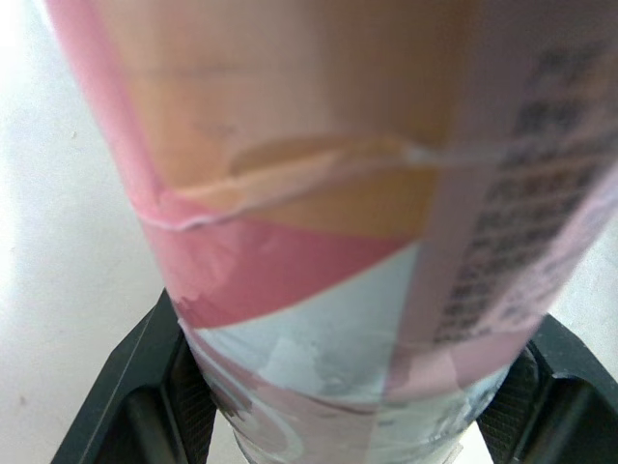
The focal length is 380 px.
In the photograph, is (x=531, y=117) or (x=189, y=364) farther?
(x=189, y=364)

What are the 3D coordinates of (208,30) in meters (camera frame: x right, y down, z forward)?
(-0.010, -0.021, 0.039)

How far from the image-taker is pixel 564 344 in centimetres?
6.3

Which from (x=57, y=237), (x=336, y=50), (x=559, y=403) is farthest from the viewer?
(x=57, y=237)

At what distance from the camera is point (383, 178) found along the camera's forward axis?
4.2 centimetres

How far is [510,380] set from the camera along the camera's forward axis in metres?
0.065

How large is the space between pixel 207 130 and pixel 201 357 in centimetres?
3.9

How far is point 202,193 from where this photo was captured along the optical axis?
0.049 metres

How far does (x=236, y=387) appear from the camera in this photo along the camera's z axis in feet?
0.201

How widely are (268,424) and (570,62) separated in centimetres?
6.4

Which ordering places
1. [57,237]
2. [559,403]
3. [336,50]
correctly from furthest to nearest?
[57,237] > [559,403] > [336,50]

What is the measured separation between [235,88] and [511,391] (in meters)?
0.065

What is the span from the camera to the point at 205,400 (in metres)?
0.072

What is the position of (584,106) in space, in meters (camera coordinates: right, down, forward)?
(0.031, -0.014, 0.043)

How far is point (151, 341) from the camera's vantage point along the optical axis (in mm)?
65

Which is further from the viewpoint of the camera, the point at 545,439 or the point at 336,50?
the point at 545,439

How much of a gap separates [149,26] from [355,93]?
24 millimetres

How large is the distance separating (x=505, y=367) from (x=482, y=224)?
3.2cm

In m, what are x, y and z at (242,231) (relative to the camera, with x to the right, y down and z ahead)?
(-0.009, 0.000, 0.049)

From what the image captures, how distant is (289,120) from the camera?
4.1cm

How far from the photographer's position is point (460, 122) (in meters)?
0.040

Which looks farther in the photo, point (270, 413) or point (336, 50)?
point (270, 413)

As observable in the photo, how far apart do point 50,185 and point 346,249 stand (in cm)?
13.7
